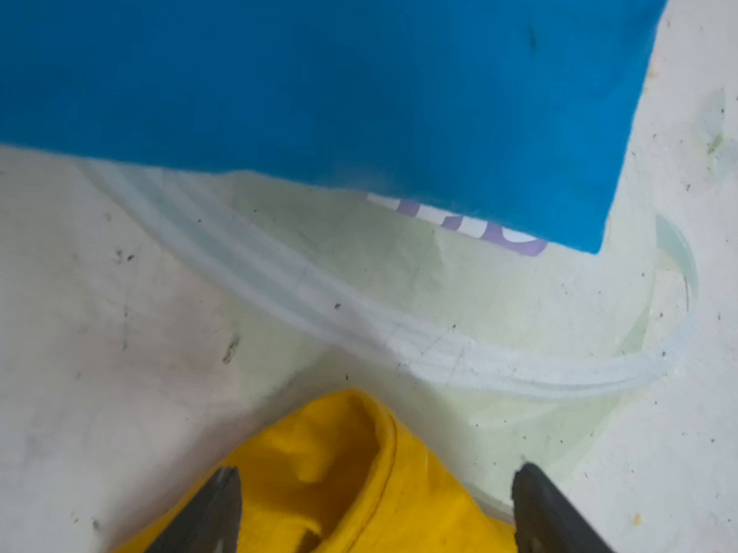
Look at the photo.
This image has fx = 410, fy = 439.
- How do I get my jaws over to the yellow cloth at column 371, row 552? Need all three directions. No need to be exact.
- To get to the yellow cloth at column 371, row 552: 0 inches to the left, 1 inch down and 0 inches forward.
